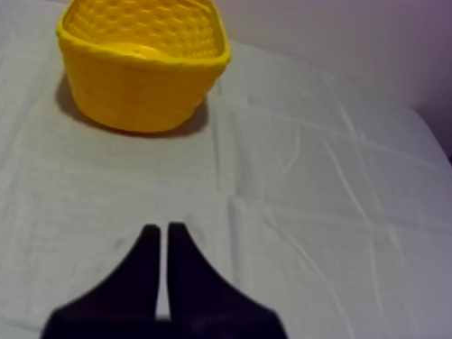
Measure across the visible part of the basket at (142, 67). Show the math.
True span ~ 15.6 cm
Edges: (65, 66), (226, 66)
Span in the image = 226 - 65 = 161 px
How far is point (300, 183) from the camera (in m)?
0.398
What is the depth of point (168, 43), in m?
0.484
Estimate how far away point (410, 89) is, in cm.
65.0
